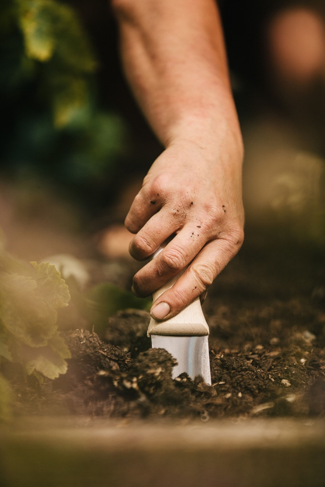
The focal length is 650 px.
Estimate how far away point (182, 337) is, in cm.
55.0
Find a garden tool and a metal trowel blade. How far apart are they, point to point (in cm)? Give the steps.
Garden tool: pixel (182, 335), depth ≈ 55.0 cm
Metal trowel blade: pixel (186, 354), depth ≈ 54.3 cm
Offset in the image plane ≈ 1.5 cm
Depth offset = 55.0 − 54.3 = 0.7 cm
Straight-line distance = √(offset in the image plane² + depth offset²) = √(1.5² + 0.7²) = 1.7 cm
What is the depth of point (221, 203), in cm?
60.6
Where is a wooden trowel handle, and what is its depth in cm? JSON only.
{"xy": [181, 320], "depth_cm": 55.1}
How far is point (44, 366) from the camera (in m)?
0.52
